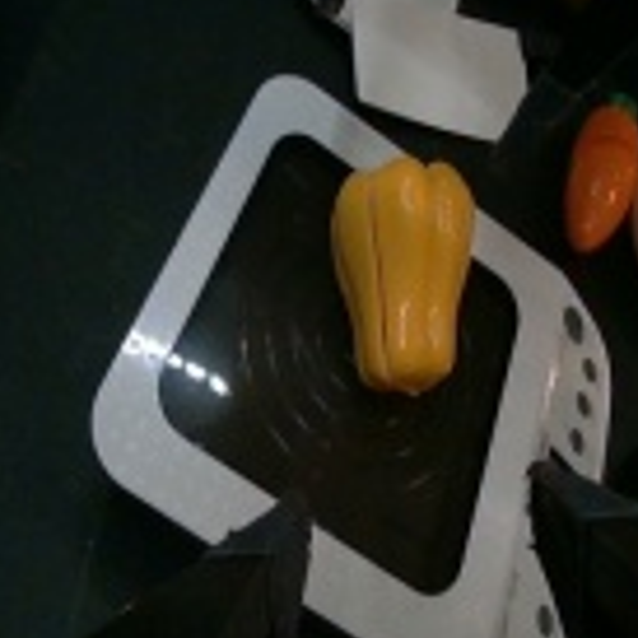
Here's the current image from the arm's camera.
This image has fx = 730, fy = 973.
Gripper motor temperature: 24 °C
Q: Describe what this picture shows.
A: A glossy pepper-shaped object rests on a square appliance with a pale frame and a dark top, with dark gripper fingers at the bottom and a carrot-like object off to the right.
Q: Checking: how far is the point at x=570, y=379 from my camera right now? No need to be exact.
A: 28 cm
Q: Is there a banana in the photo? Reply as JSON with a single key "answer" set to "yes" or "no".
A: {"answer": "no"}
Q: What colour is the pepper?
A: The pepper is yellow.
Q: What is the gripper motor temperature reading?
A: 24 °C
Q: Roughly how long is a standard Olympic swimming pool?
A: An Olympic swimming pool is 50 metres long.
